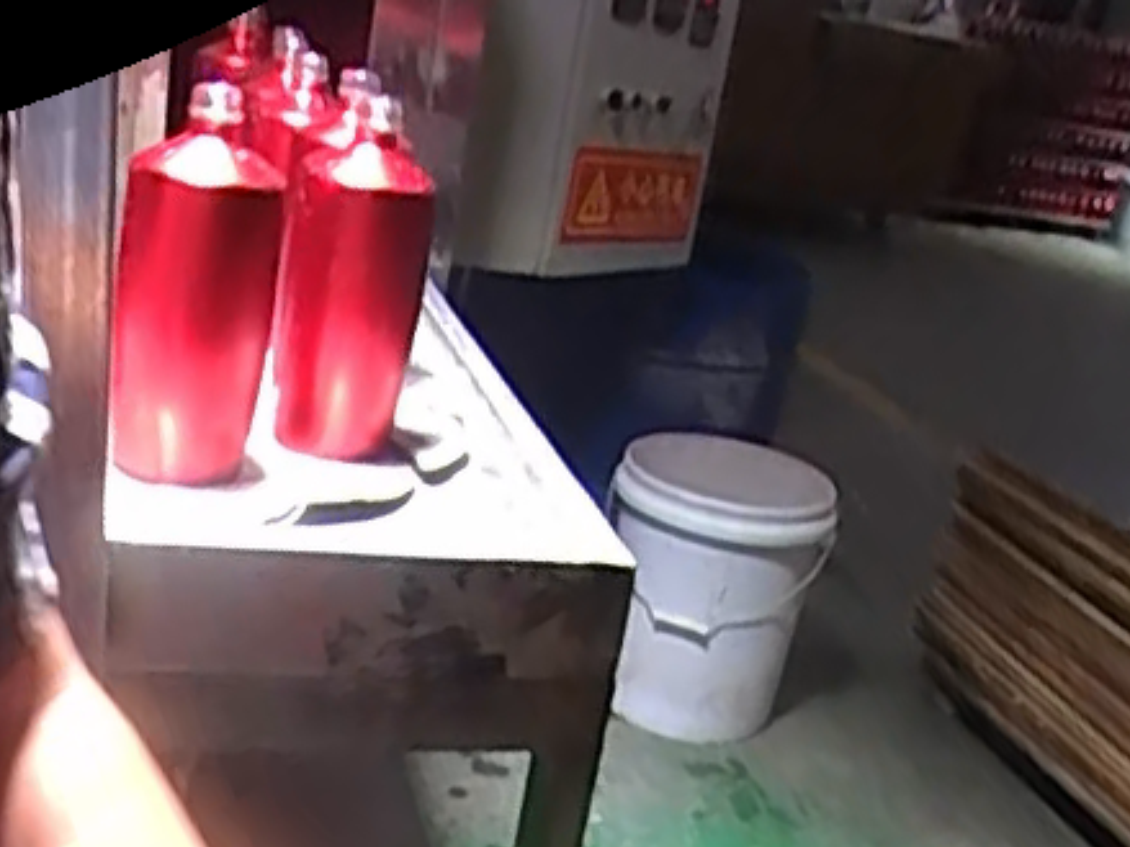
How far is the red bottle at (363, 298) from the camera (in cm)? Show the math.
Endpoints: (376, 93), (331, 460)
Real size ~ 22.1 cm
Size in the image = sqrt((376 - 331)**2 + (460 - 93)**2) = 370 px
Focal length ~ 1440 px
Distance = focal length * real size / size in the image = 1440 * 22.1 / 370 = 86.0 cm
